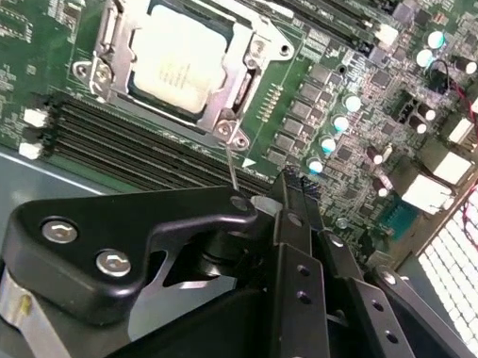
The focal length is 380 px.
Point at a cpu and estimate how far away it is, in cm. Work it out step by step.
Location: (179, 58)
Endpoints: (133, 40), (221, 82)
Apparent size = sqrt((221 - 133)**2 + (82 - 40)**2) = 98 px
Real size ~ 4.8 cm
Distance from the camera = focal length * real size / apparent size = 380 * 4.8 / 98 = 18.6 cm
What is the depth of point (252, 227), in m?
0.114
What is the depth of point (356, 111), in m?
0.209
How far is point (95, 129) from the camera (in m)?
0.214
